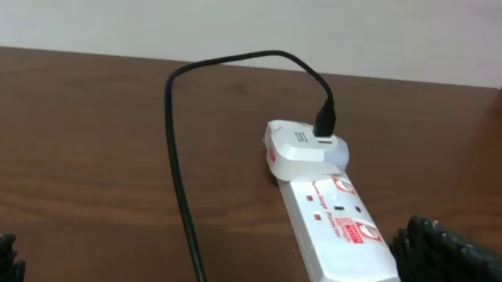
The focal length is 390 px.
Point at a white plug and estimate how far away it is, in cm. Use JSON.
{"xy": [349, 263], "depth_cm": 26.9}
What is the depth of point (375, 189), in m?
0.384
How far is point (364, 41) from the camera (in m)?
0.615
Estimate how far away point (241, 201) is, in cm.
34.8
